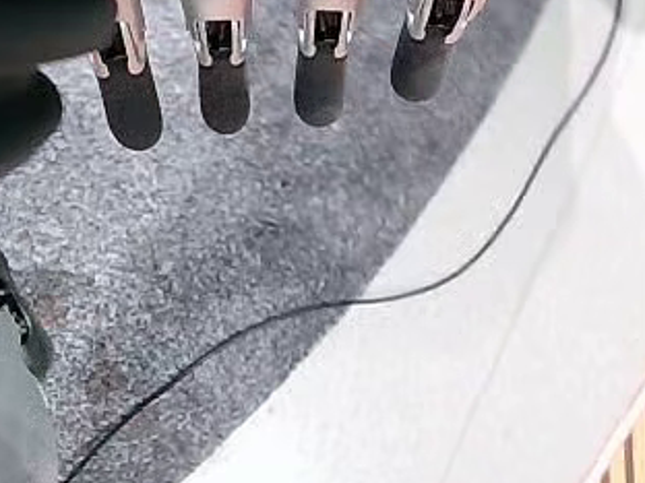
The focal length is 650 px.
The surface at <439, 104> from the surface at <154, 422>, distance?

0.505 m

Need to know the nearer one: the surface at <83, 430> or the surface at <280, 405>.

The surface at <83, 430>

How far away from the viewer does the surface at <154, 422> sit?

0.616 m

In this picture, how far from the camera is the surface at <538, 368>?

0.848 m

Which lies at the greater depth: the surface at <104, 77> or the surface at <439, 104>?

The surface at <439, 104>

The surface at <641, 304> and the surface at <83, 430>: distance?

0.750 m

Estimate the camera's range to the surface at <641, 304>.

0.943 m

